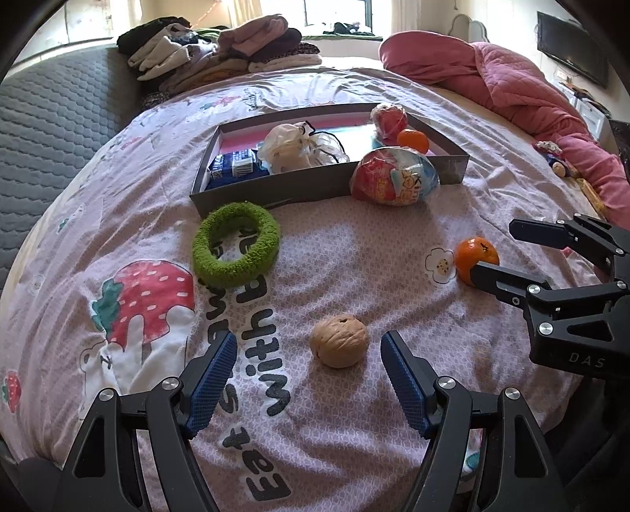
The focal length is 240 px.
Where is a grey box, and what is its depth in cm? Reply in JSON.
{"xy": [276, 185], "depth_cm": 20.4}
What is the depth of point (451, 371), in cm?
12.0
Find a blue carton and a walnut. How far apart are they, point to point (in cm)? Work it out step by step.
Blue carton: pixel (232, 165), depth ≈ 22.6 cm
Walnut: pixel (338, 342), depth ≈ 12.0 cm
Offset across the image ≈ 17.4 cm
Depth offset = 22.6 − 12.0 = 10.6 cm
Straight-line distance = √(offset across the image² + depth offset²) = √(17.4² + 10.6²) = 20.4 cm
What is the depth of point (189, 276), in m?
0.174
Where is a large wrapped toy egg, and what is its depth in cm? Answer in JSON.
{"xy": [393, 176], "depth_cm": 17.0}
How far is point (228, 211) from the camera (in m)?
0.188
